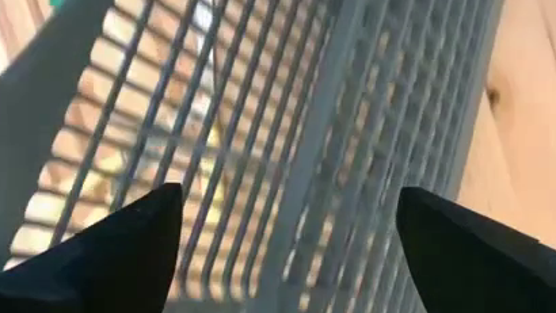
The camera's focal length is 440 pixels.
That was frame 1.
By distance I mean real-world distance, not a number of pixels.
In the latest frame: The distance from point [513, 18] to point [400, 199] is 10.6 inches.
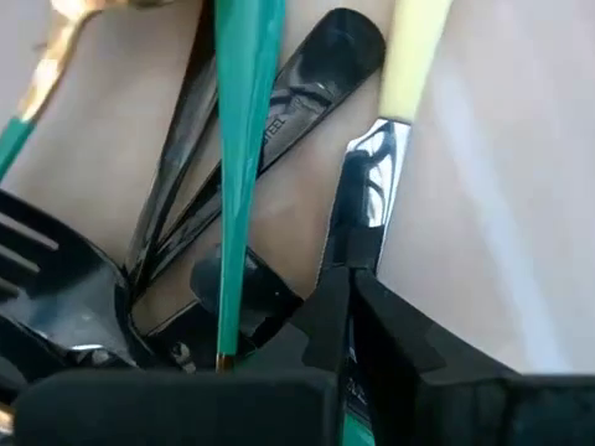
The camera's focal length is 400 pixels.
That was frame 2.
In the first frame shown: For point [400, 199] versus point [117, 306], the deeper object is point [400, 199].
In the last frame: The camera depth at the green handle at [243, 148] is 4.4 inches.
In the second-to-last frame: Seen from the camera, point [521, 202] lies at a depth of 13.3 inches.
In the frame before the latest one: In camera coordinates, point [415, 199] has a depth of 3.9 inches.
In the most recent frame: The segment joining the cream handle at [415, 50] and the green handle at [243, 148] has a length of 2.1 inches.
